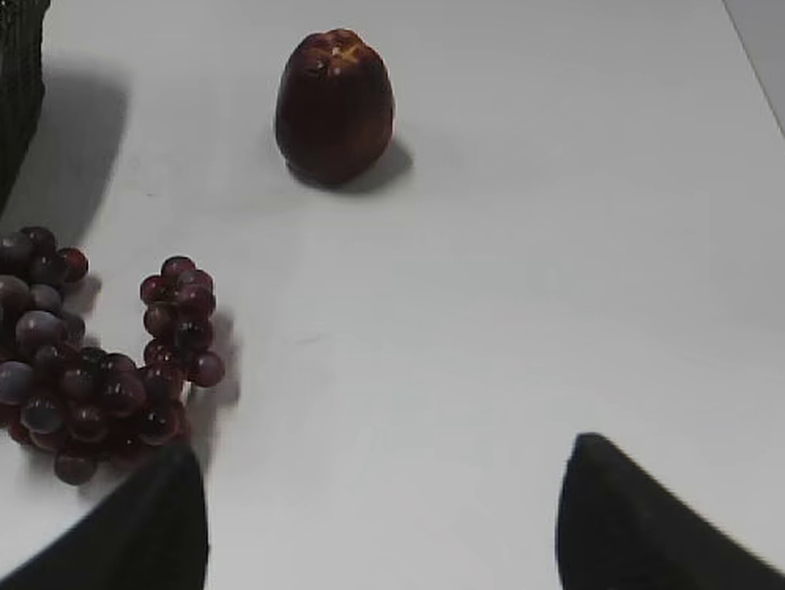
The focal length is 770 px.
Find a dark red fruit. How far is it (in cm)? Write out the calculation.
Position in the image: (338, 106)
Edge pixels: (334, 30), (334, 188)
Span in pixels = 188 − 30 = 158 px
Physical span ≈ 8.1 cm
Distance = focal length × physical span / span in pixels = 770 × 8.1 / 158 = 39.5 cm
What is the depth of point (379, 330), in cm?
37.8
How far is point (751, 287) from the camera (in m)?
0.385
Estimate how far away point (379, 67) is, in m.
0.407
